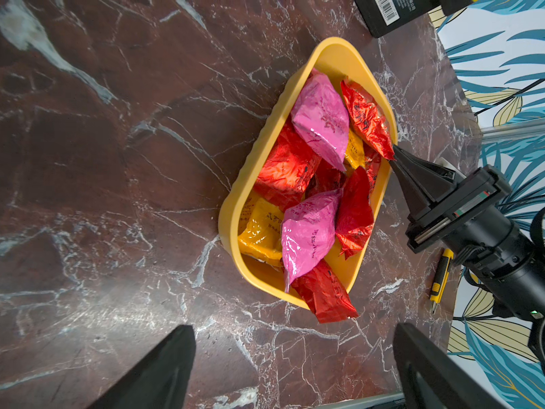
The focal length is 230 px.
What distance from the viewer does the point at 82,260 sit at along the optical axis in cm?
18.1

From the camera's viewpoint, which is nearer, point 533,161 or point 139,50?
point 139,50

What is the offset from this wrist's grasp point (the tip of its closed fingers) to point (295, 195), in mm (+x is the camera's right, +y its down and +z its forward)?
(14, -59, 121)

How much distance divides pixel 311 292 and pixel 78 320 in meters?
0.176

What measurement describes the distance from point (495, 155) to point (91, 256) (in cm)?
101.8

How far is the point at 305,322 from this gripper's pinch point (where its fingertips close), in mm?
229

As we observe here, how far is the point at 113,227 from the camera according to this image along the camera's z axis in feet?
0.623

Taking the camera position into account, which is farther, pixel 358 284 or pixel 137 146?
pixel 358 284

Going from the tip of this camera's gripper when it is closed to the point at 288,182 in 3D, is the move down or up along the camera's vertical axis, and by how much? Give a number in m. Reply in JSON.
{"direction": "up", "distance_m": 0.069}

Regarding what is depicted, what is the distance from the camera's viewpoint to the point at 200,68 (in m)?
0.218

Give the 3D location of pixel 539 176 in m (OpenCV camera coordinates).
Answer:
(0.762, -0.076, 0.583)

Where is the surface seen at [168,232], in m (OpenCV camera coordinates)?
(-0.090, 0.023, 0.210)

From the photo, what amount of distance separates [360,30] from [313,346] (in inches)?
17.19

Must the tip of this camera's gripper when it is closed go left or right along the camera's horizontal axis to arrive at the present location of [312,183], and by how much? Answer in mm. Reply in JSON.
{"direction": "right", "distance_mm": 37}

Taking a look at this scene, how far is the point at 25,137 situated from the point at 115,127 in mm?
49

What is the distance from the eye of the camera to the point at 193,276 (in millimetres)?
223

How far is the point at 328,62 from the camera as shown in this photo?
24.5 cm

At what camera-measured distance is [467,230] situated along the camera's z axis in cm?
20.4

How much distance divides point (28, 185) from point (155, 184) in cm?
7.2

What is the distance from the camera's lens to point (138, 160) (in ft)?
0.645

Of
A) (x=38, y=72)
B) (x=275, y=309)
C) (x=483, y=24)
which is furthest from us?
(x=483, y=24)

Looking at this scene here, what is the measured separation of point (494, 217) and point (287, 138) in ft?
0.681

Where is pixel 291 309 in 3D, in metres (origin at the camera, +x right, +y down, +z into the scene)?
(0.026, 0.123, 0.287)

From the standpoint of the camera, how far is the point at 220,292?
9.34 inches

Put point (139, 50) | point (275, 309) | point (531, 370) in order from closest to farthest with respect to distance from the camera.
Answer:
point (139, 50), point (275, 309), point (531, 370)

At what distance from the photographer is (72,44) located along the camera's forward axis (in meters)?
0.173

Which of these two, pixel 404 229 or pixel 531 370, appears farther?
pixel 531 370
